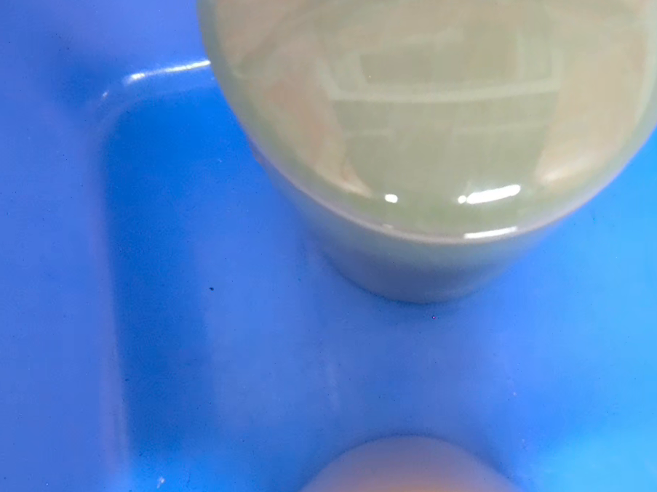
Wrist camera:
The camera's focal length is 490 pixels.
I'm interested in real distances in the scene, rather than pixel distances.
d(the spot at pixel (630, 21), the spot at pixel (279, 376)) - 0.124 metres
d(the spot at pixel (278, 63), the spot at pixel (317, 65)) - 0.006 metres
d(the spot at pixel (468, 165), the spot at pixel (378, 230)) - 0.017 metres
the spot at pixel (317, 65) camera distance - 0.075 metres
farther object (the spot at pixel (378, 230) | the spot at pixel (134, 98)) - The spot at pixel (134, 98)
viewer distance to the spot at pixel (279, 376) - 0.154 metres
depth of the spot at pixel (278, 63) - 0.077 metres
